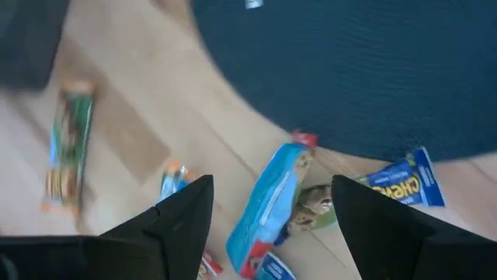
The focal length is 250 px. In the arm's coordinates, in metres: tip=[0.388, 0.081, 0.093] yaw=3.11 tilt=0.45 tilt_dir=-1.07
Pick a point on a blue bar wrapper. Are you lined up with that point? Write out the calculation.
Blue bar wrapper: pixel (404, 187)
Spot straight below the gripper: (287, 171)
Error right in the image ≈ 0.080 m
Error up in the image ≈ -0.011 m
Image right, in the arm's axes = (cos(yaw), sin(yaw)) = (cos(3.11), sin(3.11)) = (-1.000, 0.032)
Image up, in the arm's axes = (-sin(yaw), cos(yaw)) = (-0.032, -1.000)
Move = error right × image right + error up × image up = 0.080 × (-1.000, 0.032) + (-0.011) × (-0.032, -1.000) = (-0.080, 0.014) m
Target = tip + move = (0.388, 0.081) + (-0.080, 0.014) = (0.308, 0.095) m
Length of the move = √((-0.080)² + 0.014²) = 0.081 m
Lined up (within 0.02 m)? 0.081 ≥ 0.02, so no
